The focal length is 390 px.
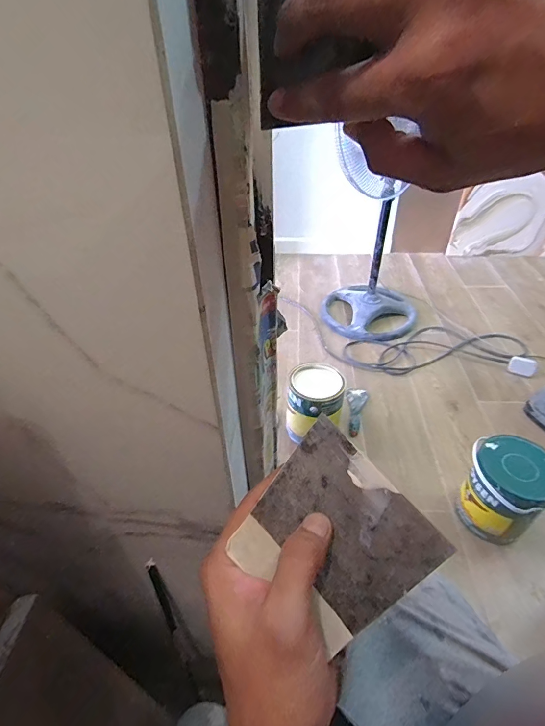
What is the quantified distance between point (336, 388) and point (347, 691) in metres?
0.691

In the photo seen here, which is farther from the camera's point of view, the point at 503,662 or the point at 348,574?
the point at 503,662

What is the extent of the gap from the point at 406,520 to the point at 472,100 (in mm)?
216

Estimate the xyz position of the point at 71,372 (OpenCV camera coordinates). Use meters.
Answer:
(-0.124, 0.006, 0.238)

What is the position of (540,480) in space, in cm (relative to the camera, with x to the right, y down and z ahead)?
(58.4, 25.5, 83.9)

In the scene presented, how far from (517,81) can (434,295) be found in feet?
6.079

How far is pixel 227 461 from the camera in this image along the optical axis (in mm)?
296

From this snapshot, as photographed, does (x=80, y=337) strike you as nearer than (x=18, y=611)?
Yes

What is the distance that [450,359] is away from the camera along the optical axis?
1.466 metres

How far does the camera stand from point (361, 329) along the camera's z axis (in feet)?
5.144

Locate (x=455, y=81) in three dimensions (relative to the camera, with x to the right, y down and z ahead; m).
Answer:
(0.071, -0.110, 0.151)

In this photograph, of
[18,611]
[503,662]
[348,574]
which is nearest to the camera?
[348,574]

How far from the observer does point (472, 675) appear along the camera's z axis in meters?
0.470

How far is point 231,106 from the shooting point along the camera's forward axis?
0.194 meters

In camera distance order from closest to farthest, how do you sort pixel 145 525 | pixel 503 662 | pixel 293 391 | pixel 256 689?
pixel 256 689
pixel 145 525
pixel 503 662
pixel 293 391

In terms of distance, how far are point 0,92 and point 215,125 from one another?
0.107 metres

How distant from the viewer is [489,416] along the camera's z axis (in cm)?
126.2

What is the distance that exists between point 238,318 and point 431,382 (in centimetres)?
124.6

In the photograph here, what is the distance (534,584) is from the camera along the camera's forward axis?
2.896ft

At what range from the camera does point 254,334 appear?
28.6 centimetres

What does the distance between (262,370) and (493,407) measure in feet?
3.939

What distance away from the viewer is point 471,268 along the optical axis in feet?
6.579

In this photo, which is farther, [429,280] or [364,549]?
[429,280]
